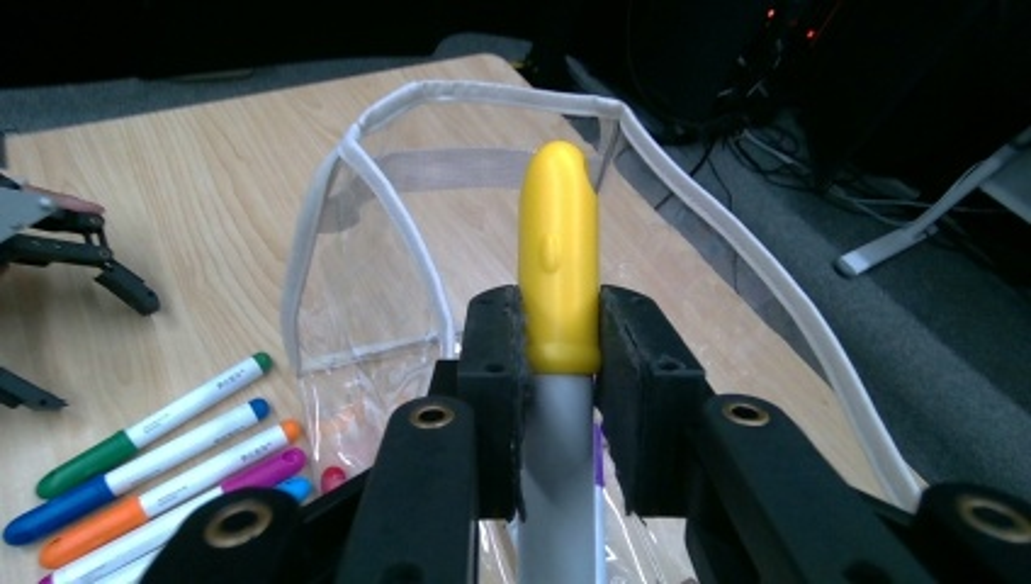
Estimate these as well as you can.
Between the yellow marker at (560, 283) and the green marker at (130, 439), the one that lies farther from the camera is the green marker.
